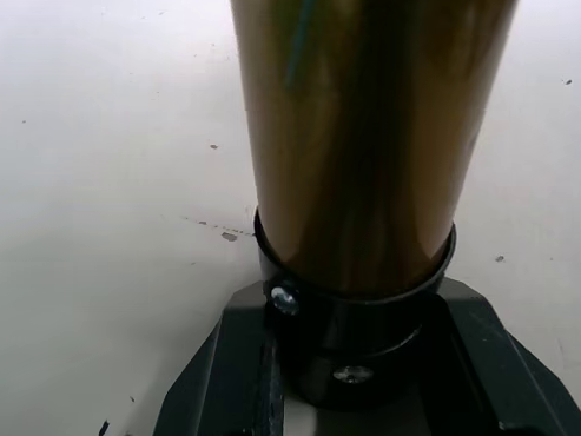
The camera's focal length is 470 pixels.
how far is it pixel (369,255) to pixel (230,330)
A: 11 mm B: 24 mm
Answer: B
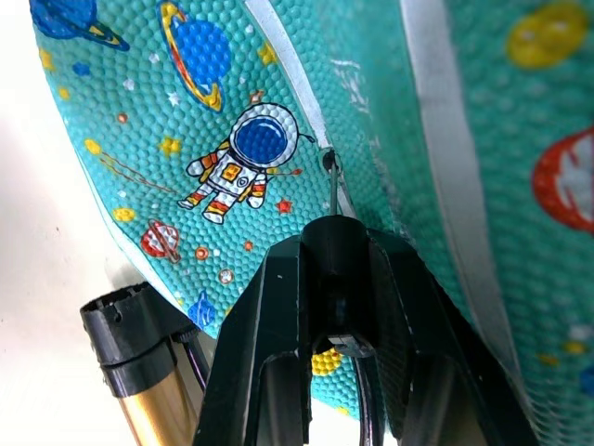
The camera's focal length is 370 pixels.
how far is it pixel (399,65) to pixel (218,18)
A: 56 mm B: 101 mm C: 32 mm
Answer: A
